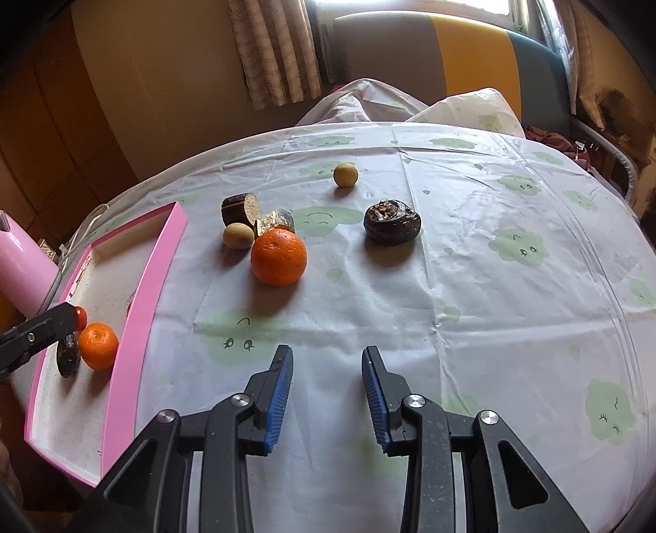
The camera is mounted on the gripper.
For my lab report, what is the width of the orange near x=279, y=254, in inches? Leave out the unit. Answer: 1.5
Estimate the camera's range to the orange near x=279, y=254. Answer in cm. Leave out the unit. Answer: 15.7
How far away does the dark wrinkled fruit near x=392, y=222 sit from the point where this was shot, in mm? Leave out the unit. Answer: 169
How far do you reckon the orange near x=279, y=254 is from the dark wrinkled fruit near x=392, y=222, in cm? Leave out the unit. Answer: 8.2
